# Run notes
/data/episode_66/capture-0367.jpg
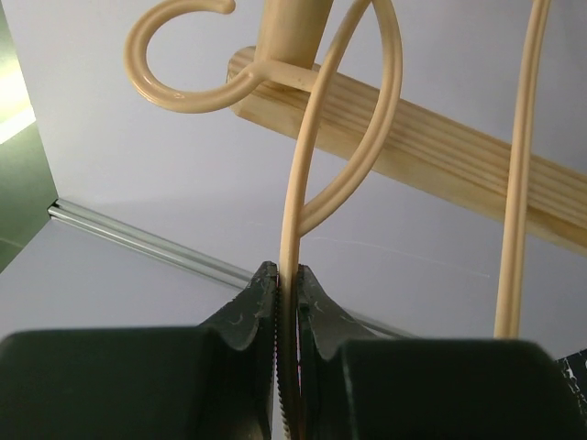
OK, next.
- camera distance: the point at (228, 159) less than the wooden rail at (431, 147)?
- No.
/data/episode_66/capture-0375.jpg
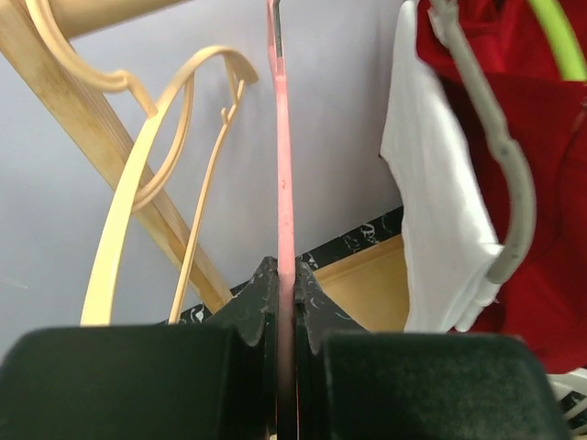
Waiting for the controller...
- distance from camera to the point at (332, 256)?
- 721 mm.
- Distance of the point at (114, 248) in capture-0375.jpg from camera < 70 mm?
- No.
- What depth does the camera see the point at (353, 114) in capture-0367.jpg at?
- 175 mm.
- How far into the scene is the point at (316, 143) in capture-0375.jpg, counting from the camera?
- 544 mm.
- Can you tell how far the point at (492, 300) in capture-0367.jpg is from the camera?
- 545 mm.
